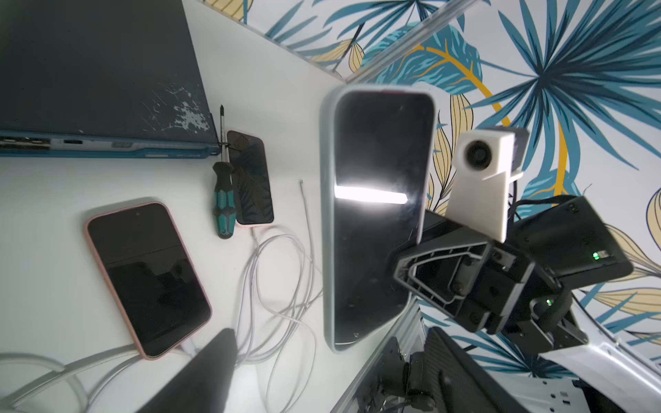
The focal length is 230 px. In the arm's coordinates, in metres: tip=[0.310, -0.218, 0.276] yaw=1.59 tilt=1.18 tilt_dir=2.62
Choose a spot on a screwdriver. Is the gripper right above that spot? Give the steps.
Screwdriver: pixel (223, 200)
Where the gripper would land: (143, 329)
Gap right in the image ≈ 0.044 m
Gap up in the image ≈ 0.148 m
Image right, in the arm's axes = (cos(yaw), sin(yaw)) = (cos(1.59), sin(1.59)) = (-0.019, 1.000)
Image up, in the arm's axes = (-sin(yaw), cos(yaw)) = (-1.000, -0.019)
Move = gap right × image right + gap up × image up = 0.044 × (-0.019, 1.000) + 0.148 × (-1.000, -0.019) = (-0.149, 0.041) m
New position = tip + move = (0.310, -0.218) + (-0.149, 0.041) = (0.161, -0.177) m
Length of the move = √((-0.149)² + 0.041²) = 0.155 m
Lined up (within 0.02 m)? 0.155 ≥ 0.02, so no
